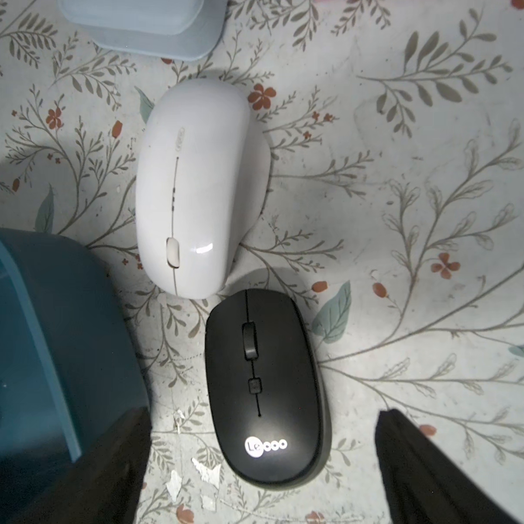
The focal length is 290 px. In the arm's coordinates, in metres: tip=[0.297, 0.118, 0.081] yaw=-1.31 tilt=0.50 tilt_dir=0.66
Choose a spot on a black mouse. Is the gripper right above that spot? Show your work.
Black mouse: at (271, 417)
Spot straight below the gripper: (288, 369)
Error right in the image: about -0.008 m
Error up in the image: about -0.021 m
Image right, in the arm's axes = (cos(yaw), sin(yaw)) = (cos(-1.31), sin(-1.31)) = (0.258, -0.966)
Image up, in the arm's axes = (-sin(yaw), cos(yaw)) = (0.966, 0.258)
Move = error right * image right + error up * image up = -0.008 * (0.258, -0.966) + (-0.021) * (0.966, 0.258) = (-0.022, 0.002) m
Target = tip + move = (0.297, 0.118) + (-0.022, 0.002) = (0.275, 0.120) m
Distance to move = sqrt((-0.022)^2 + 0.002^2) = 0.022 m
Lined up (within 0.02 m)? 0.022 >= 0.02, so no
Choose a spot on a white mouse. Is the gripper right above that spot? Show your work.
White mouse: at (204, 151)
Spot straight below the gripper: (288, 369)
Error right in the image: about -0.040 m
Error up in the image: about 0.098 m
Image right, in the arm's axes = (cos(yaw), sin(yaw)) = (cos(-1.31), sin(-1.31)) = (0.258, -0.966)
Image up, in the arm's axes = (-sin(yaw), cos(yaw)) = (0.966, 0.258)
Move = error right * image right + error up * image up = -0.040 * (0.258, -0.966) + 0.098 * (0.966, 0.258) = (0.084, 0.064) m
Target = tip + move = (0.297, 0.118) + (0.084, 0.064) = (0.381, 0.182) m
Distance to move = sqrt(0.084^2 + 0.064^2) = 0.106 m
Lined up (within 0.02 m)? 0.106 >= 0.02, so no
